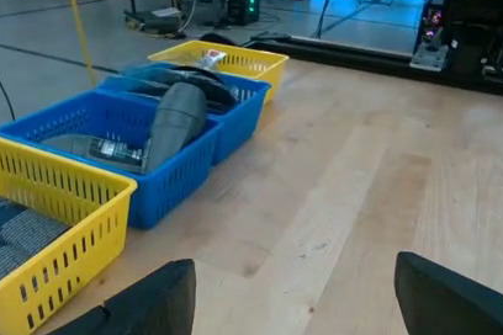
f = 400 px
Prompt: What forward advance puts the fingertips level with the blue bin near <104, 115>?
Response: 0.298 m.

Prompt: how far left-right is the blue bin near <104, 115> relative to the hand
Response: 0.162 m left.

